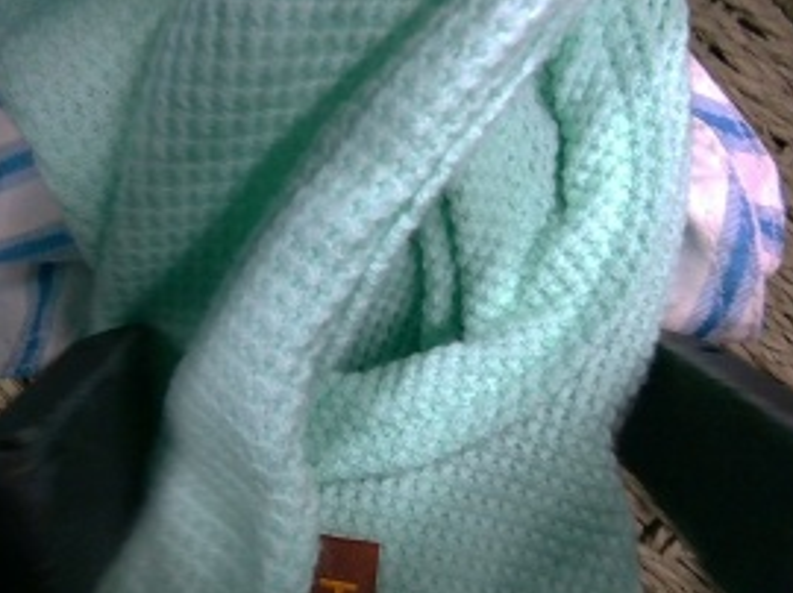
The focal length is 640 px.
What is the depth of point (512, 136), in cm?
9.2
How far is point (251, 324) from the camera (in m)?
0.07
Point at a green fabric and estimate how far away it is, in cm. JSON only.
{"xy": [365, 154], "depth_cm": 6.7}
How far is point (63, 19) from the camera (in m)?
0.08
